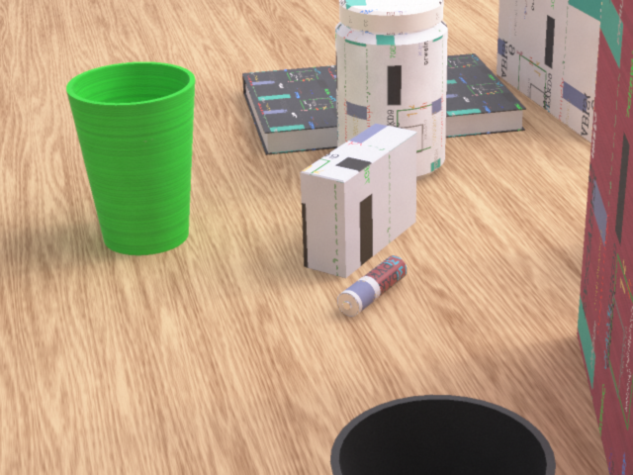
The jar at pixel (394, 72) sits 774 mm from the camera.
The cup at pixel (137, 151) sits 696 mm from the camera.
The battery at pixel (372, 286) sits 666 mm from the camera.
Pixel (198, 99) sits 968 mm from the camera.
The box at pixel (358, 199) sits 691 mm from the camera.
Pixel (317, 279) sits 700 mm from the camera.
